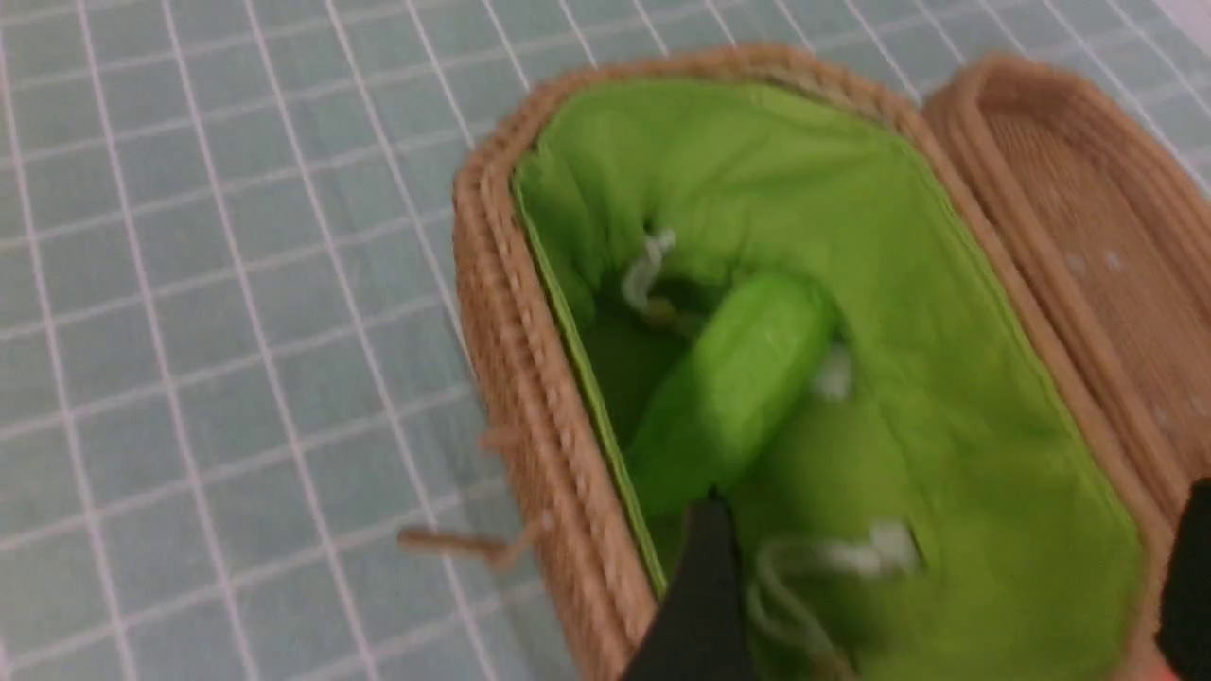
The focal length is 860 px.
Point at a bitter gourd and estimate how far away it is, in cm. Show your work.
Position in the image: (738, 388)
Edge pixels: (680, 362), (776, 431)
Apparent span = √((776 - 680)² + (431 - 362)²) = 118 px
Real span ≈ 4.7 cm
Depth = focal length · real span / apparent span = 860 · 4.7 / 118 = 34.3 cm
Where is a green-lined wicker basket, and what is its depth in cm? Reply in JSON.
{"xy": [511, 312], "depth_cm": 26.1}
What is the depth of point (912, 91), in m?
0.491
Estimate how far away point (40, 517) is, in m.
0.342
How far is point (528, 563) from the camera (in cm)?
35.2
